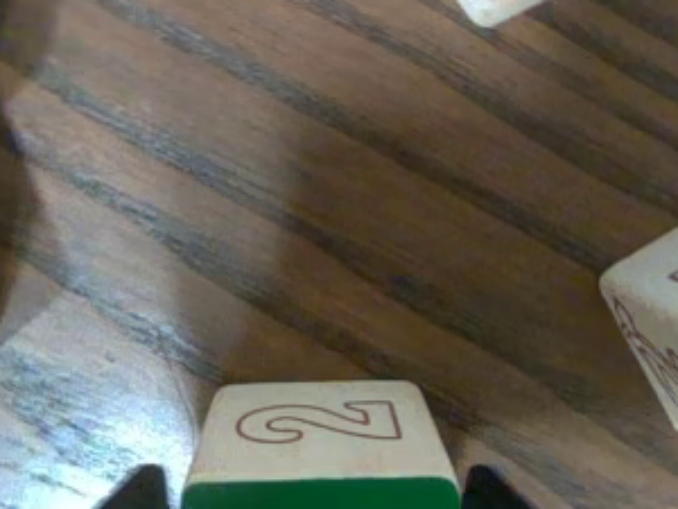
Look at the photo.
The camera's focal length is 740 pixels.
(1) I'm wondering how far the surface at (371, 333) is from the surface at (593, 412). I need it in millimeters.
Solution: Approximately 35 millimeters
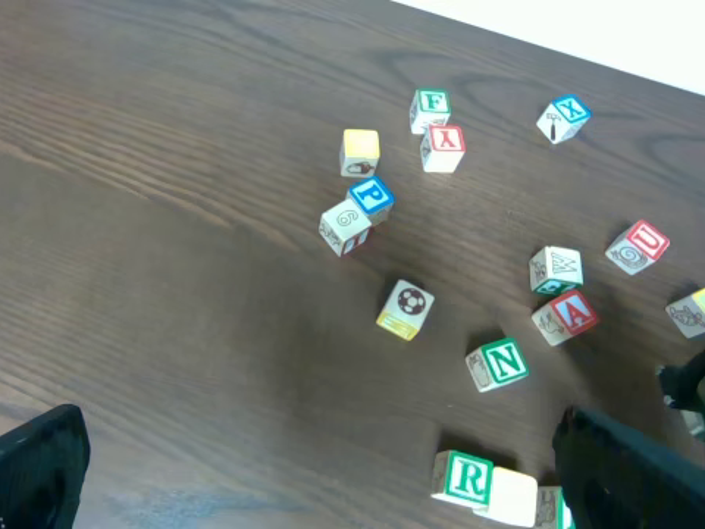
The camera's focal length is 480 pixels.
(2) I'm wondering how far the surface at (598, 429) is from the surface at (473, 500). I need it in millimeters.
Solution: Approximately 258 millimeters
